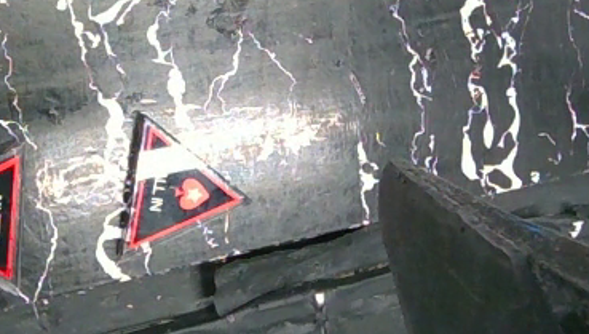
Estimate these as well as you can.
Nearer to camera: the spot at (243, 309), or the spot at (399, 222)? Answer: The closer one is the spot at (399, 222).
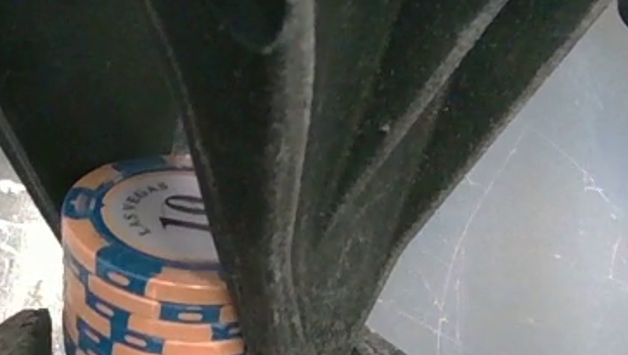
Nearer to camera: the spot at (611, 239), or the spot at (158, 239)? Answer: The closer one is the spot at (158, 239).
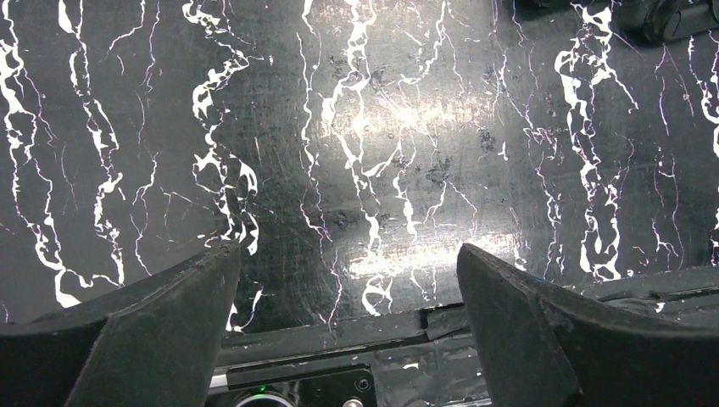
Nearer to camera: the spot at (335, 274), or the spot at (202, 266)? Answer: The closer one is the spot at (202, 266).
